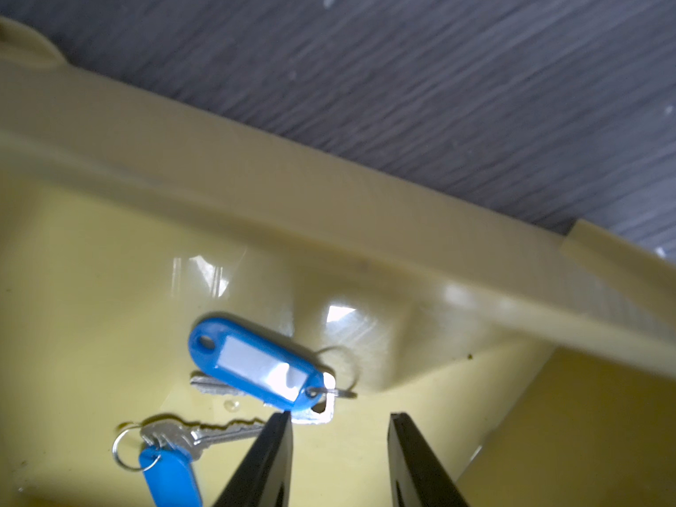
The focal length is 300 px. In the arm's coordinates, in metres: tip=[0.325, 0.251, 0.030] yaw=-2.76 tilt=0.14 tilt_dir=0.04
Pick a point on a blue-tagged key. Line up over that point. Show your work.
Blue-tagged key: pixel (238, 357)
Where the gripper would land: (354, 389)
Error right in the image ≈ -0.040 m
Error up in the image ≈ 0.014 m
Image right, in the arm's axes = (cos(yaw), sin(yaw)) = (cos(-2.76), sin(-2.76)) = (-0.928, -0.372)
Image up, in the arm's axes = (-sin(yaw), cos(yaw)) = (0.372, -0.928)
Move = error right · image right + error up · image up = -0.040 · (-0.928, -0.372) + 0.014 · (0.372, -0.928) = (0.042, 0.002) m
Target = tip + move = (0.325, 0.251) + (0.042, 0.002) = (0.367, 0.253) m
Distance to move = √(0.042² + 0.002²) = 0.042 m
Lined up before moving (within 0.02 m)? 0.042 ≥ 0.02, so no
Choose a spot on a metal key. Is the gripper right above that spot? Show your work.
Metal key: pixel (191, 438)
Where the gripper would land: (354, 389)
Error right in the image ≈ -0.067 m
Error up in the image ≈ -0.030 m
Image right, in the arm's axes = (cos(yaw), sin(yaw)) = (cos(-2.76), sin(-2.76)) = (-0.928, -0.372)
Image up, in the arm's axes = (-sin(yaw), cos(yaw)) = (0.372, -0.928)
Move = error right · image right + error up · image up = -0.067 · (-0.928, -0.372) + (-0.030) · (0.372, -0.928) = (0.051, 0.053) m
Target = tip + move = (0.325, 0.251) + (0.051, 0.053) = (0.376, 0.304) m
Distance to move = √(0.051² + 0.053²) = 0.074 m
Lined up (within 0.02 m)? 0.074 ≥ 0.02, so no
